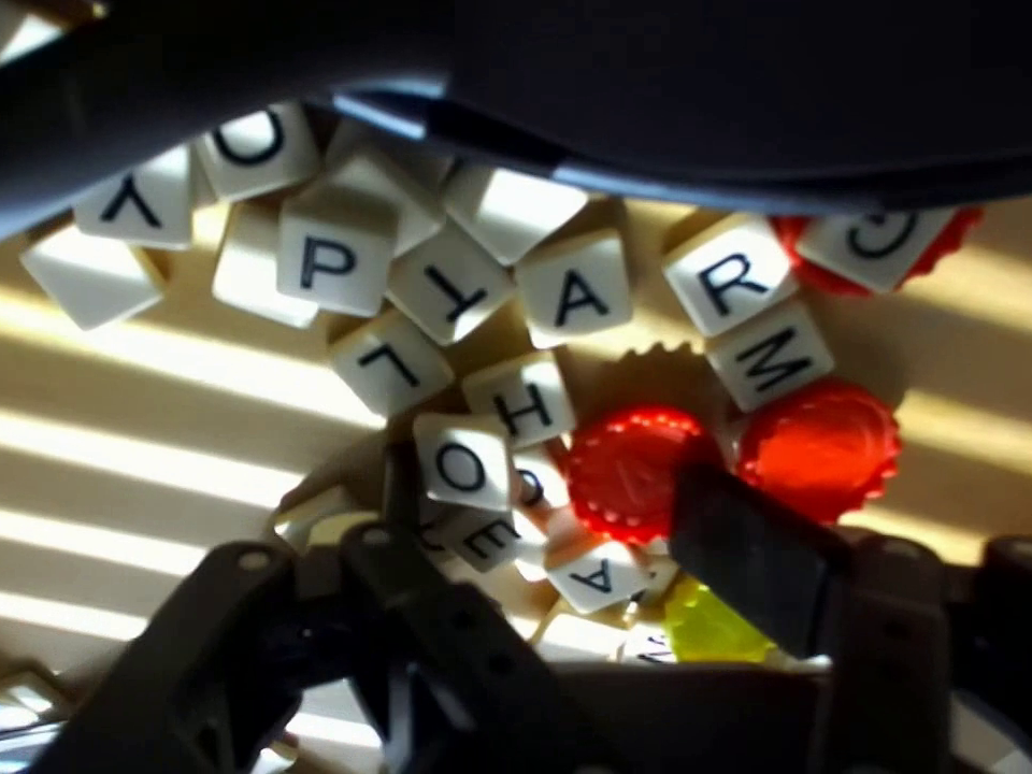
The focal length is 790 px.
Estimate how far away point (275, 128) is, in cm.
12.3
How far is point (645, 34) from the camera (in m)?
0.093
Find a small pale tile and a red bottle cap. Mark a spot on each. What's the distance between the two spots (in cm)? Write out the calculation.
Small pale tile: pixel (730, 277), depth ~ 13.8 cm
Red bottle cap: pixel (630, 453), depth ~ 15.6 cm
Offset in the image plane ~ 3.4 cm
Depth offset = 15.6 - 13.8 = 1.8 cm
Total distance = sqrt(offset in the image plane**2 + depth offset**2) = sqrt(3.4**2 + 1.8**2) = 3.8 cm
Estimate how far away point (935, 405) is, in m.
0.160
